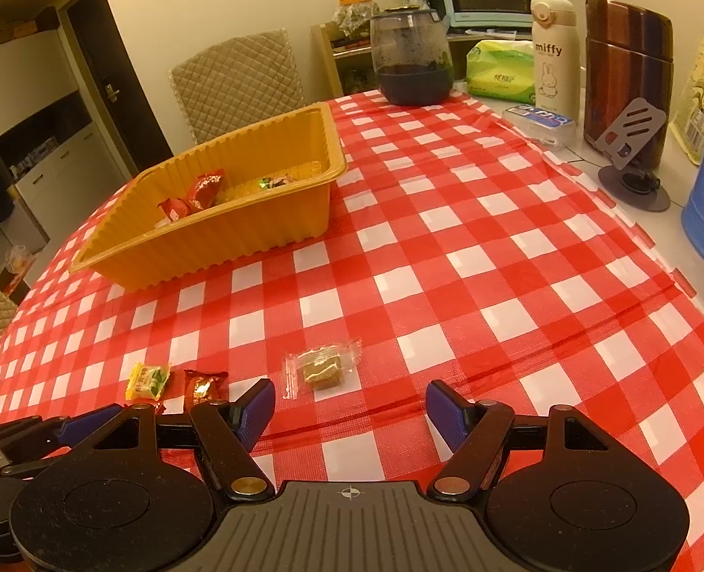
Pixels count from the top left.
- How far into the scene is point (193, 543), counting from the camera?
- 3.8 cm
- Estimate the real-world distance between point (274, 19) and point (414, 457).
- 143.2 cm
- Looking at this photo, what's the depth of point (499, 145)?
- 33.4 cm
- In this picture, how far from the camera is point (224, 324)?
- 24.4 cm
